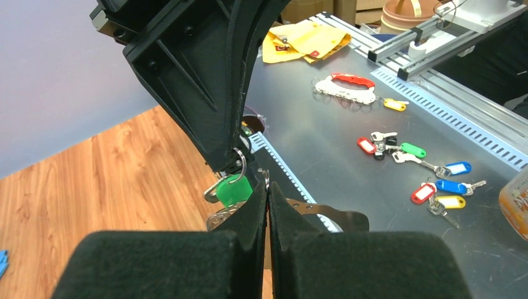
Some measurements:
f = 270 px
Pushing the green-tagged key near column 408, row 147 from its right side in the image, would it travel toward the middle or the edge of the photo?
the middle

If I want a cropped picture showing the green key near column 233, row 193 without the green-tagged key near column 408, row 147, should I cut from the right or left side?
right

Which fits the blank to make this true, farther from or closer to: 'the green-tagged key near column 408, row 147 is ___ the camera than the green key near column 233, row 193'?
farther from

